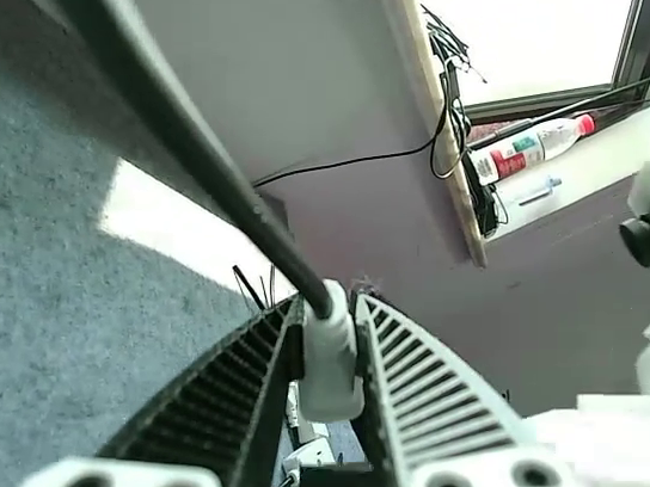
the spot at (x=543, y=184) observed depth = 103.6 cm
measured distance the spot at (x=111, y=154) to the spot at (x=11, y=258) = 15.3 cm
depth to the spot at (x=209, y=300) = 45.0 cm
